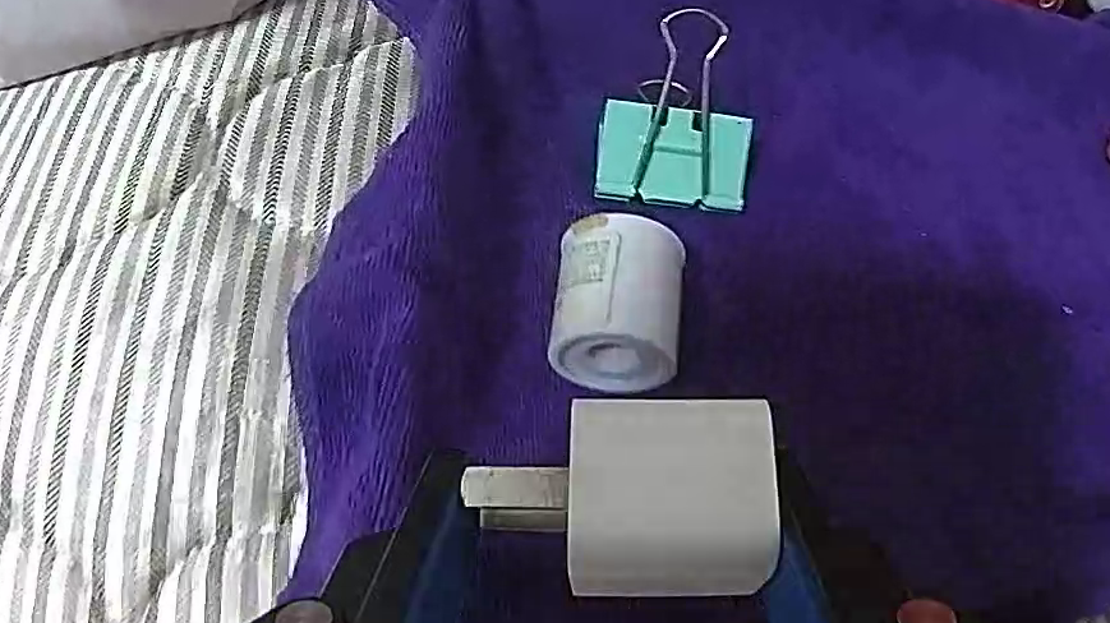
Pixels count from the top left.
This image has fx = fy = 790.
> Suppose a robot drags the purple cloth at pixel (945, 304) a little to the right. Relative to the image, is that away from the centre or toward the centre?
away from the centre
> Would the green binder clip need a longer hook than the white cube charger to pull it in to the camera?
yes
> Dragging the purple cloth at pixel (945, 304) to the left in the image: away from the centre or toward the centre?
toward the centre
